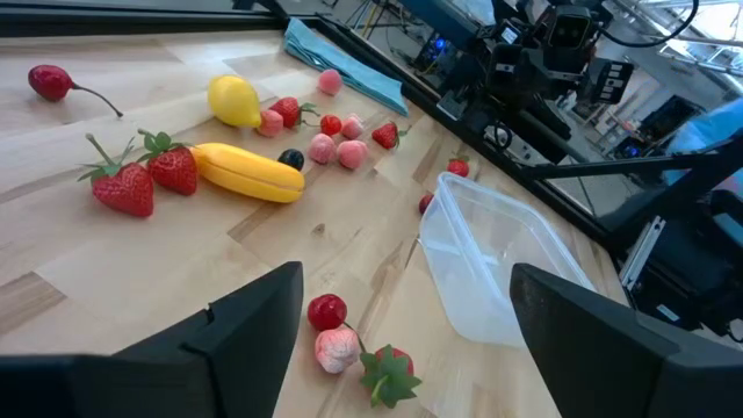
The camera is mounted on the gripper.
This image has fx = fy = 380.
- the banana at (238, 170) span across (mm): 36
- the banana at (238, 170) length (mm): 102
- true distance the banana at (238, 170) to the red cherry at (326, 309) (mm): 146
